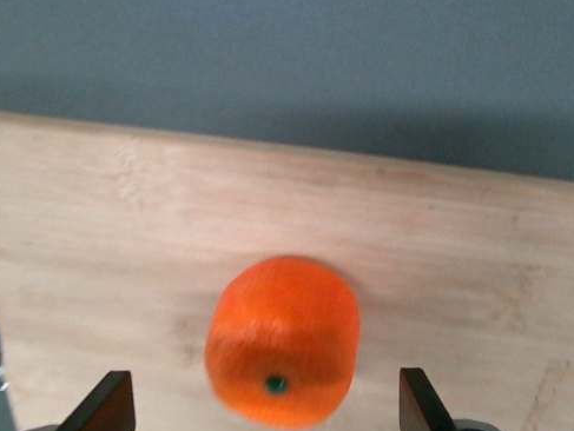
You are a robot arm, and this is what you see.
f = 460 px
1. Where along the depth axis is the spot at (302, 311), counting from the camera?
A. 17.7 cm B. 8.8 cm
A. 17.7 cm
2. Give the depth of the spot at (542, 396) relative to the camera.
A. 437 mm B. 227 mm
B. 227 mm
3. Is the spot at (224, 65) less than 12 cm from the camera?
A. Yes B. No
B. No
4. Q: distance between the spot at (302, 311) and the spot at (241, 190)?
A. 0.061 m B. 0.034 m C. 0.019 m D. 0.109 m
A. 0.061 m
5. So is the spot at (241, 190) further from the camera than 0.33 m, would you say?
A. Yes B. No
B. No
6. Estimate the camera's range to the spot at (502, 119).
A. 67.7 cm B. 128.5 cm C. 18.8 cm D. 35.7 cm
C. 18.8 cm
